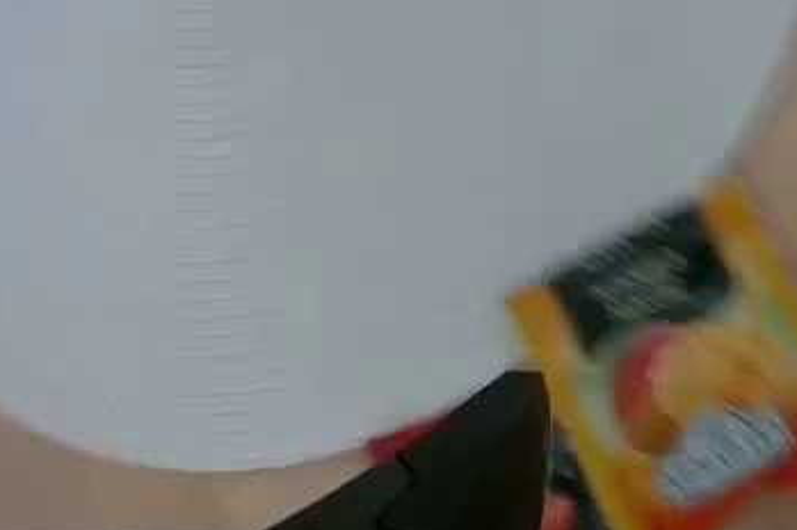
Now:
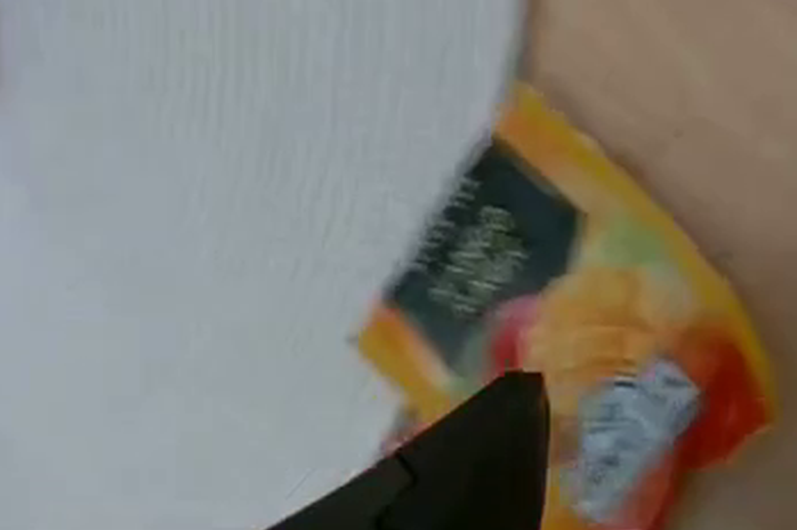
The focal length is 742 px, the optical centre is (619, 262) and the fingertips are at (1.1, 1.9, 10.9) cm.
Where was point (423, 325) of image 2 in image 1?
[574, 312]
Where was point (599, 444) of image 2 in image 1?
[697, 448]
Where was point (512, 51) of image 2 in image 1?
[732, 154]
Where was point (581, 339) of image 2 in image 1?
[709, 371]
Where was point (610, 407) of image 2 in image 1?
[715, 426]
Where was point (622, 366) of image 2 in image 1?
[736, 401]
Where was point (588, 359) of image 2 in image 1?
[711, 388]
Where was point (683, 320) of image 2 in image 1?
[794, 386]
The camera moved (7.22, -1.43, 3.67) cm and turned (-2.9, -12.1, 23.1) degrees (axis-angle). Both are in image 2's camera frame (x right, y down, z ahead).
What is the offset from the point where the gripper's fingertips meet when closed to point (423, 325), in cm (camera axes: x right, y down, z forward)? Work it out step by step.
In image 1: (574, 312)
Lens distortion: small
Corrected for the turn = (574, 312) rotated by (2.9, 12.1, -23.1) degrees = (743, 258)
Parallax in x = 743 − 423 = 320 px
Pixels from centre = 743 − 619 = 124 px
Depth = (focal length × move right − pixels from centre × move ahead) ÷ parallax = (742 × 7.22 − 124 × 3.67) ÷ 320 = (5357.24 − 455.08) ÷ 320 = 4902.16 ÷ 320 = 15.3 cm
Right of the camera = (x − centre x) × depth ÷ focal length = (423 − 619) × 15.3 ÷ 742 = -4.0 cm
Down from the camera = (y − centre y) × depth ÷ focal length = (325 − 262) × 15.3 ÷ 742 = 1.3 cm
From the fingertips = (right, down, depth) − fingertips = (-4.0, 1.3, 15.3) − (1.1, 1.9, 10.9) = (-5.1, -0.6, 4.4) cm
Is that point where the fingertips would close? no
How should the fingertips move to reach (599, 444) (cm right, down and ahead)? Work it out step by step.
In image 1: (697, 448)
Lens distortion: small
Corrected for the turn = (697, 448) rotated by (2.9, 12.1, -23.1) degrees = (919, 339)
Parallax in x = 919 − 599 = 320 px
Pixels from centre = 919 − 619 = 300 px
Depth = (focal length × move right − pixels from centre × move ahead) ÷ parallax = (742 × 7.22 − 300 × 3.67) ÷ 320 = (5357.24 − 1101) ÷ 320 = 4256.24 ÷ 320 = 13.3 cm
Right of the camera = (x − centre x) × depth ÷ focal length = (599 − 619) × 13.3 ÷ 742 = -0.4 cm
Down from the camera = (y − centre y) × depth ÷ focal length = (444 − 262) × 13.3 ÷ 742 = 3.3 cm
From the fingertips = (right, down, depth) − fingertips = (-0.4, 3.3, 13.3) − (1.1, 1.9, 10.9) = (-1.5, 1.4, 2.4) cm
Is that point where the fingertips would close? no
